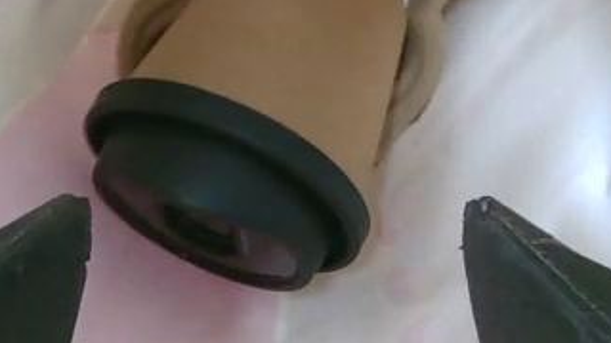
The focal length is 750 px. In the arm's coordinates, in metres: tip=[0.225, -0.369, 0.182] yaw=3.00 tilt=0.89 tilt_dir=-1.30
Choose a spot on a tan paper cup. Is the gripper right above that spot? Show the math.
Tan paper cup: pixel (285, 48)
Going straight down, the gripper lands at: (476, 139)
Offset right in the picture ≈ -0.032 m
Offset up in the picture ≈ 0.035 m
Picture right, in the arm's axes = (cos(yaw), sin(yaw)) = (cos(3.00), sin(3.00)) = (-0.990, 0.141)
Picture up, in the arm's axes = (-sin(yaw), cos(yaw)) = (-0.141, -0.990)
Move = offset right × picture right + offset up × picture up = -0.032 × (-0.990, 0.141) + 0.035 × (-0.141, -0.990) = (0.027, -0.039) m
Target = tip + move = (0.225, -0.369) + (0.027, -0.039) = (0.252, -0.408) m
Distance to move = √(0.027² + (-0.039)²) = 0.047 m
Lined up (within 0.02 m)? 0.047 ≥ 0.02, so no
